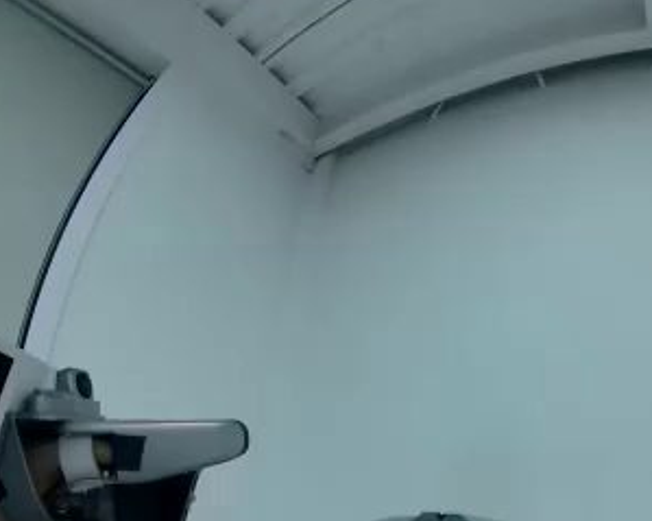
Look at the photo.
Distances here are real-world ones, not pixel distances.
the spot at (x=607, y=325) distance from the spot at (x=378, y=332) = 0.84 metres.
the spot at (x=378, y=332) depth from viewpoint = 1.29 metres.
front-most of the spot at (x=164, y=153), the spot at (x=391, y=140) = The spot at (x=164, y=153).
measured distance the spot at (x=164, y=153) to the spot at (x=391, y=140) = 1.15 metres.
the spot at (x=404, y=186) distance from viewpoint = 1.62 metres.
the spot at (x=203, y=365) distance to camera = 1.45 metres.
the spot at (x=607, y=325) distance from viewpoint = 0.68 metres.
